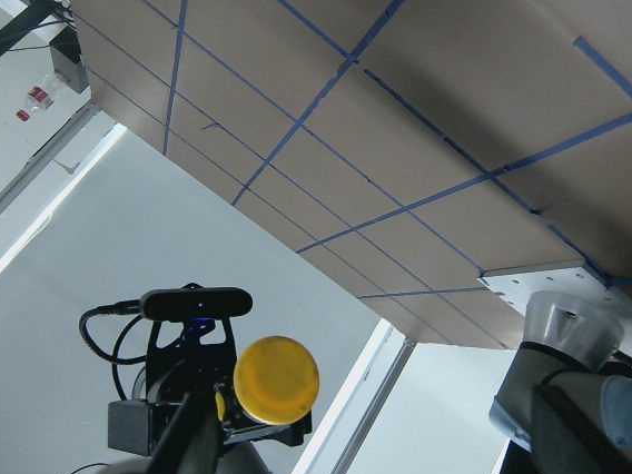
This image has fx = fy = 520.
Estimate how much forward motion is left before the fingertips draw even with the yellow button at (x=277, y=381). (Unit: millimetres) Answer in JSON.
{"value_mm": 71}
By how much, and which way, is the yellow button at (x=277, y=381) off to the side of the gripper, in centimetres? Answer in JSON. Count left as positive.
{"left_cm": 3.7}
